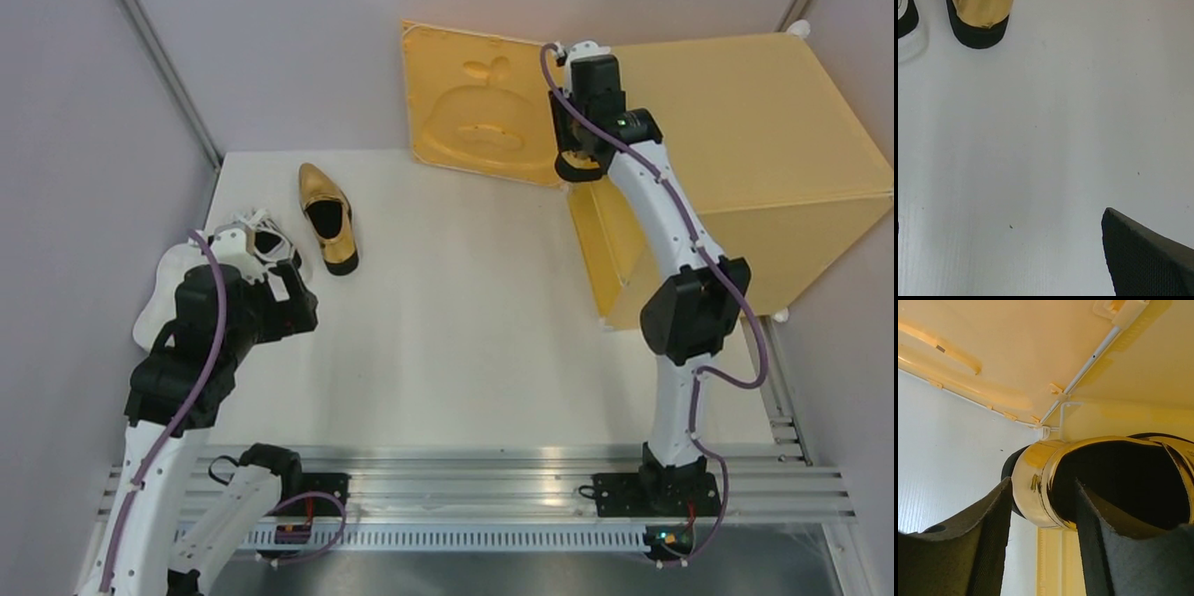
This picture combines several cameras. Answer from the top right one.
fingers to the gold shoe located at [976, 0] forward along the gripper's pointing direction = 0.291 meters
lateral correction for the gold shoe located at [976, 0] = left
